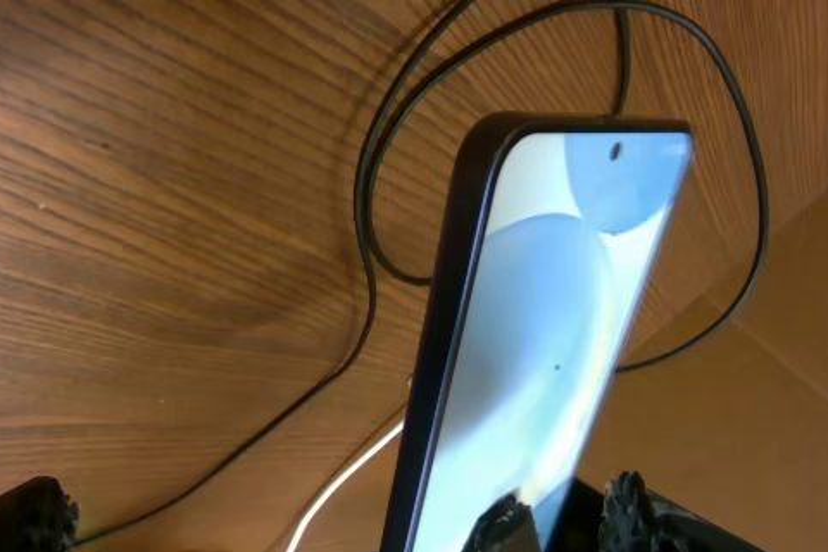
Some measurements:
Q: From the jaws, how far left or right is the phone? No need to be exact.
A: Best guess: 0.04 meters to the right.
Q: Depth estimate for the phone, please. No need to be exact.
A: Somewhere near 0.10 meters.
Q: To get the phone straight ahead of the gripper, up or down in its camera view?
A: Up, toward the phone.
